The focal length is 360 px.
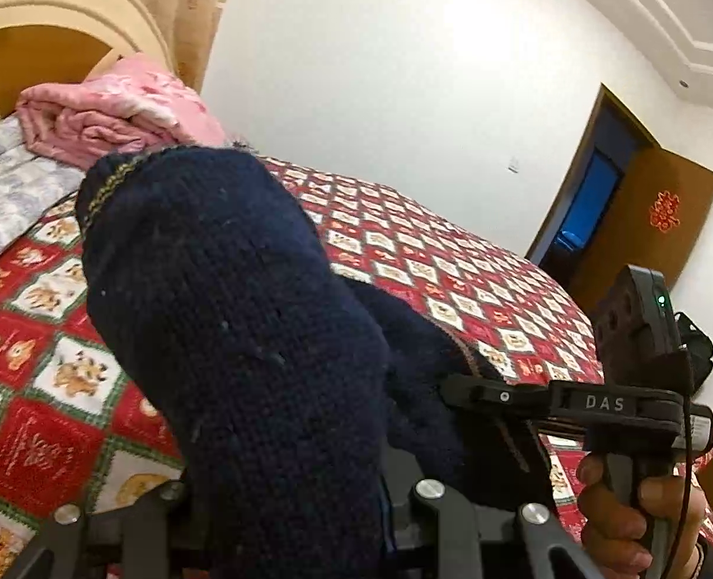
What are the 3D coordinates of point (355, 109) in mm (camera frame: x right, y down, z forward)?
(26, -1066, 1949)

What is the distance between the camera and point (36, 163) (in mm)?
462

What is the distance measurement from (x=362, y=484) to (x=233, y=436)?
0.029m

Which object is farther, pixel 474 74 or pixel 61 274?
pixel 474 74

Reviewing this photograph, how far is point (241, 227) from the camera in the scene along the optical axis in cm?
8.4

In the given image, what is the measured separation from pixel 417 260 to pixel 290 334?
2.649 ft

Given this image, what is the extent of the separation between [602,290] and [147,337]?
3.266 meters

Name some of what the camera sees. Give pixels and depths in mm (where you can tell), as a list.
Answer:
- open brown door (665, 222)
- dark navy knitted garment (241, 352): 69 mm
- folded pink blanket (117, 111): 519 mm

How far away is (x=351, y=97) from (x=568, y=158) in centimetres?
162.1

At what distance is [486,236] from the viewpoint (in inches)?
96.93

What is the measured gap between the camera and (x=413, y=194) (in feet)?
7.416

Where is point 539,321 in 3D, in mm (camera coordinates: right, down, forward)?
(501, 73, 889)

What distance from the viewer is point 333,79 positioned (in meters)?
1.839

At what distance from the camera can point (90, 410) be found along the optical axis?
21.5 cm

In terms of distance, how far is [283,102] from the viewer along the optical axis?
1862mm

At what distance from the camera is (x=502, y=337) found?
0.690 metres

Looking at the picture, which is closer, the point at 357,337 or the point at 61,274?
the point at 357,337

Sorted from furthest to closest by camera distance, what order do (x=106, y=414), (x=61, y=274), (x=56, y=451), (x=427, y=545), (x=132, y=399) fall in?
(x=61, y=274)
(x=132, y=399)
(x=106, y=414)
(x=56, y=451)
(x=427, y=545)
